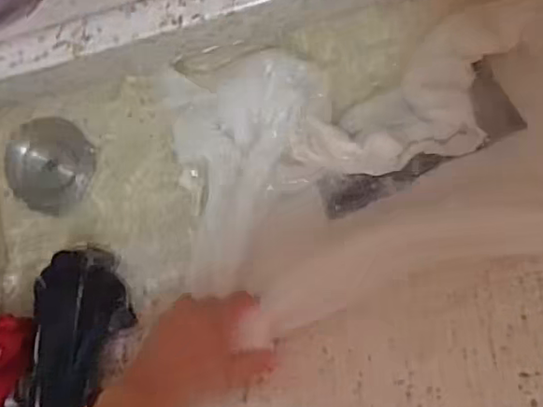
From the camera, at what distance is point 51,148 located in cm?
64.4

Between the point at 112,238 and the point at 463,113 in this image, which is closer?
the point at 463,113

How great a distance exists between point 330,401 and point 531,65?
13.98 inches

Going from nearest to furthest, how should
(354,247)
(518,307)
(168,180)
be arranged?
1. (518,307)
2. (354,247)
3. (168,180)

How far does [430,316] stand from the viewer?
510mm

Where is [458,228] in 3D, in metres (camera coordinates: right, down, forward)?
(0.170, 0.022, 0.526)

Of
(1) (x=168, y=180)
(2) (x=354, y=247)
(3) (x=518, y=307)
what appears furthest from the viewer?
(1) (x=168, y=180)

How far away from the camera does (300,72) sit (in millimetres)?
570

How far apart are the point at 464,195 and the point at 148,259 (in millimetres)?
323

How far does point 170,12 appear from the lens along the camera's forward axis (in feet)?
1.357

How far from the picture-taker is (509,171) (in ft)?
1.720

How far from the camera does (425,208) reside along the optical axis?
0.538 metres

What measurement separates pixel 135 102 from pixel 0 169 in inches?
7.04

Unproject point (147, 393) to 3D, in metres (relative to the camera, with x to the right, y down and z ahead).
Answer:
(-0.095, 0.146, 0.453)

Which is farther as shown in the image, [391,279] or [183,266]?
[183,266]

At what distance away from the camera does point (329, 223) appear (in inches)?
21.74

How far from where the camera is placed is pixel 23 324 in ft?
1.856

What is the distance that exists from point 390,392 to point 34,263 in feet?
1.319

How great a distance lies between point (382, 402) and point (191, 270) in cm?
22.0

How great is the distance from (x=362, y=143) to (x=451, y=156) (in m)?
0.084

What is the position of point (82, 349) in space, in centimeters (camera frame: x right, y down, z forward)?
(-17.8, 13.7, 55.7)

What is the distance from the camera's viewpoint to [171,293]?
585 millimetres
